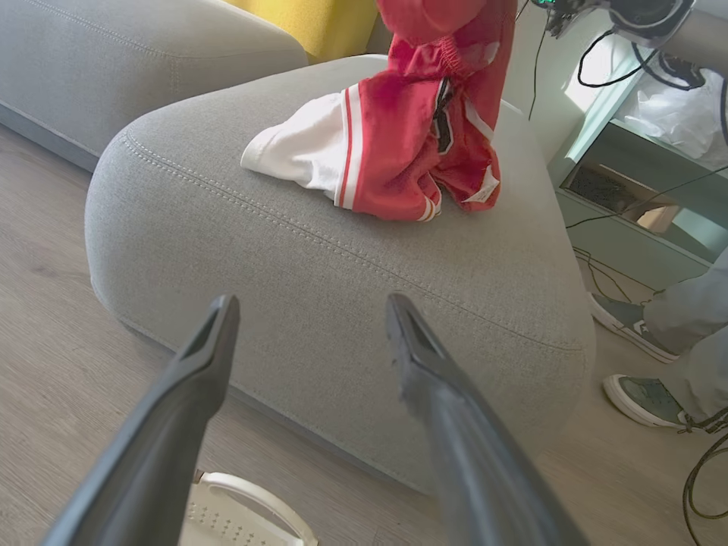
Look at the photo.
### How far does the point at (713,325) lie from the point of view of this shot?
875 millimeters

### How far is the seat near (234,197) located from the point at (406,171)?
158 millimeters

### Work out how far the seat near (234,197) is from the camera's viewpoint.
329 millimeters

### The clothing near (400,143) or the point at (634,81): which one is farther away from the camera?
the point at (634,81)

### Using depth, how far is the clothing near (400,143) from the point at (634,81)?
1213 millimeters

### So how far is the point at (713,325) from the point at (70,269)?
1308 millimeters

### The point at (57,367) is how far from the camera?
457 millimeters

